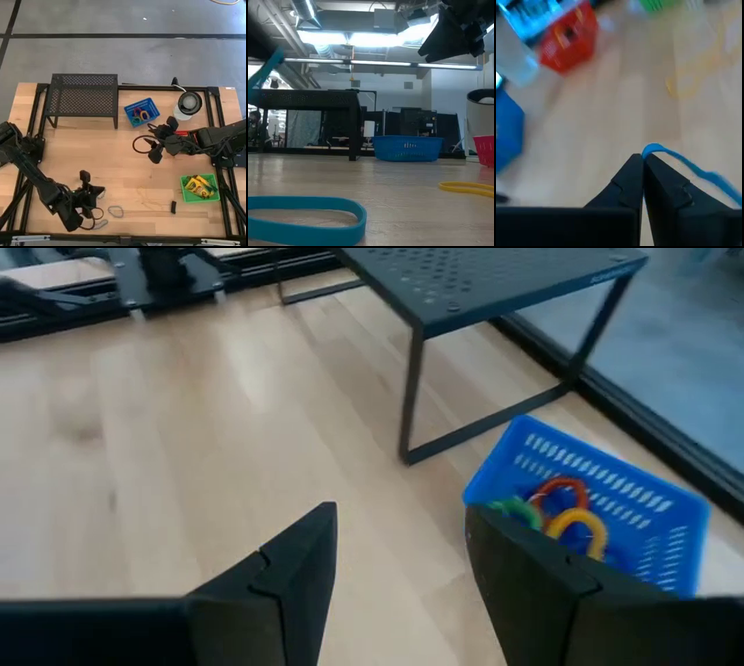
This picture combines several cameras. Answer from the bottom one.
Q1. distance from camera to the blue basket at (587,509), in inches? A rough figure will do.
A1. 12 inches

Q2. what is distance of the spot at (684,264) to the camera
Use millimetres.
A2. 2455 millimetres

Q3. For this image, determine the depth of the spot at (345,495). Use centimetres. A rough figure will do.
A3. 34 centimetres

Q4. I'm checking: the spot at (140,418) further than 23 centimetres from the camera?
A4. yep

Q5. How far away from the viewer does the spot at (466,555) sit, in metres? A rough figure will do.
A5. 0.31 metres

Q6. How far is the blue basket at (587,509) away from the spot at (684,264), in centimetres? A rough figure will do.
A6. 314 centimetres

